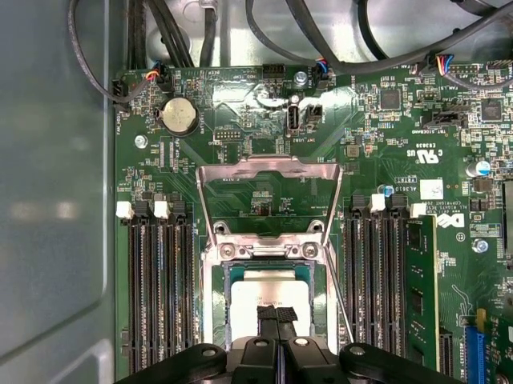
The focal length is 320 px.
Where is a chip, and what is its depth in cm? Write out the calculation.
Location: (389, 96)
Edge pixels: (380, 99), (400, 99)
Size in the image = 400 - 380 = 20 px
Actual size ≈ 1.2 cm
Distance = focal length * actual size / size in the image = 320 * 1.2 / 20 = 19.2 cm
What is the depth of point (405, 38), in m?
0.198
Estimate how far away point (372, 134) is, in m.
0.184
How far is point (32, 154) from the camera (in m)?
0.124
